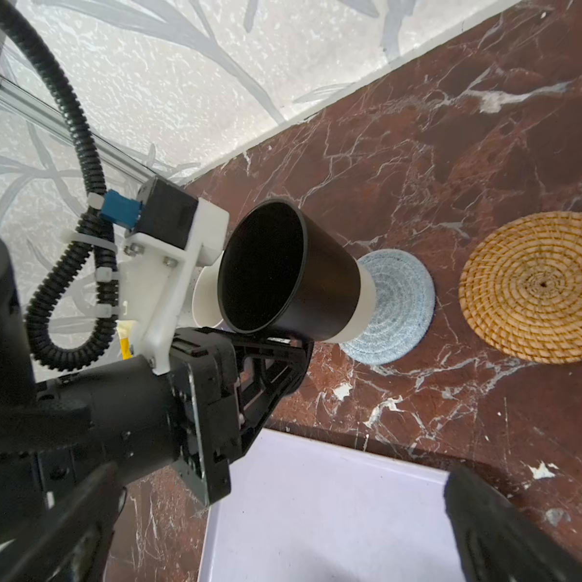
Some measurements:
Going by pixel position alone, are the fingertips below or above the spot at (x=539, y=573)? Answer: Above.
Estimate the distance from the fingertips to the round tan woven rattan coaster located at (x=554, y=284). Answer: 248 mm.
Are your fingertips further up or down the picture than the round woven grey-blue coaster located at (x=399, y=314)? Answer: Down.
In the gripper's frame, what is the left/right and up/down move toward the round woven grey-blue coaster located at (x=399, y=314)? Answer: Right: 116 mm, then down: 65 mm.
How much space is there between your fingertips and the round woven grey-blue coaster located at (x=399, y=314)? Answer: 240 mm.
